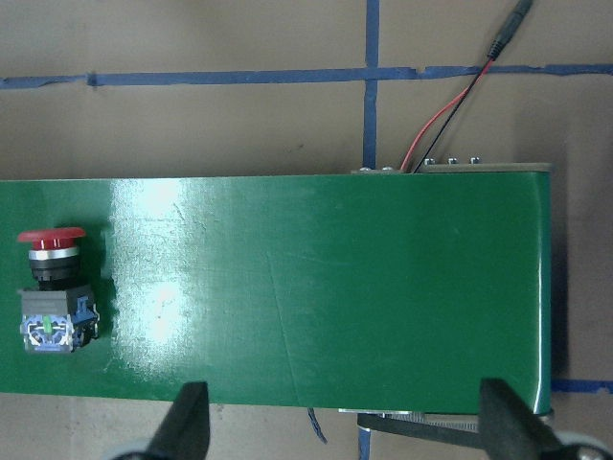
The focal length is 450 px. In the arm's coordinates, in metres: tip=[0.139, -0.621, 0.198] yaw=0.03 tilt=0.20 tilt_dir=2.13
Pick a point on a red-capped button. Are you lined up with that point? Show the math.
Red-capped button: at (50, 239)
Where the gripper would land: (348, 330)
Gap right in the picture ≈ -0.191 m
Gap up in the picture ≈ 0.063 m
Picture right, in the arm's axes = (cos(yaw), sin(yaw)) = (cos(0.03), sin(0.03)) = (1.000, 0.030)
Picture up, in the arm's axes = (-sin(yaw), cos(yaw)) = (-0.030, 1.000)
Move = gap right × picture right + gap up × picture up = -0.191 × (1.000, 0.030) + 0.063 × (-0.030, 1.000) = (-0.193, 0.057) m
Goal = tip + move = (0.139, -0.621) + (-0.193, 0.057) = (-0.054, -0.564) m
Distance to move = √((-0.193)² + 0.057²) = 0.201 m
Lined up (within 0.02 m)? 0.201 ≥ 0.02, so no
